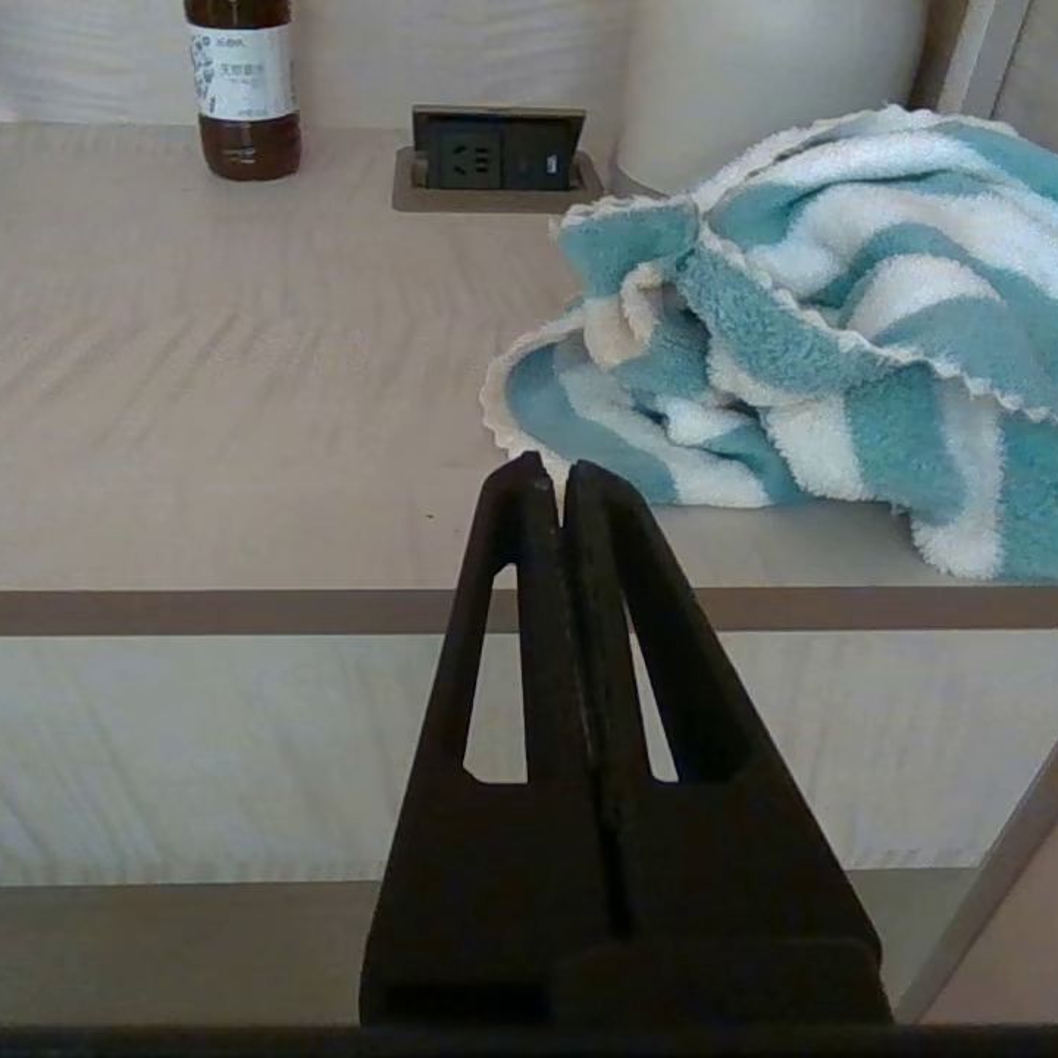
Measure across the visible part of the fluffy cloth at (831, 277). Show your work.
True size ≈ 14.8 cm
Edge pixels: (777, 503), (871, 113)
Apparent size = √((871 - 777)² + (503 - 113)²) = 401 px
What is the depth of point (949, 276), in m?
0.282
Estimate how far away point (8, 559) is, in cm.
32.4
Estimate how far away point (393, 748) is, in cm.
35.2
